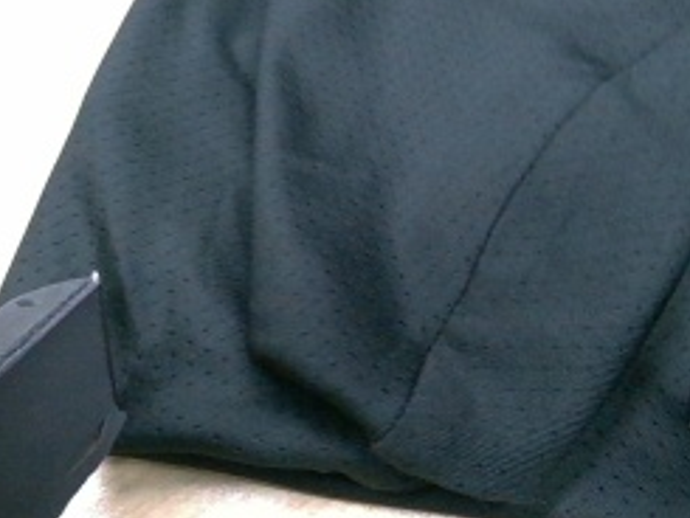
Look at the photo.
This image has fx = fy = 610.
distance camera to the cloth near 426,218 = 143 mm.
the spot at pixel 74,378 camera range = 83 mm.
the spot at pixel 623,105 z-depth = 162 mm.
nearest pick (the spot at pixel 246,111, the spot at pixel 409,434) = The spot at pixel 409,434.
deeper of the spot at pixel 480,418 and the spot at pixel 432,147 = The spot at pixel 432,147.
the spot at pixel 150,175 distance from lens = 146 mm.
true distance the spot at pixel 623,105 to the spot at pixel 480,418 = 100 mm.
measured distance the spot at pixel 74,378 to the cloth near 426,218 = 86 mm.
